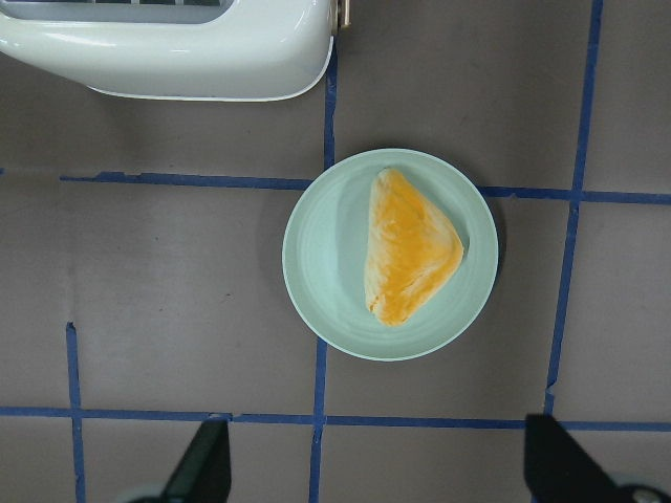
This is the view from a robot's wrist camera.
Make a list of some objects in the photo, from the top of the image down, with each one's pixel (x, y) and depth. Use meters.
- white toaster: [172, 49], 0.285 m
- light green plate: [324, 244], 0.462 m
- golden pastry: [414, 248], 0.422 m

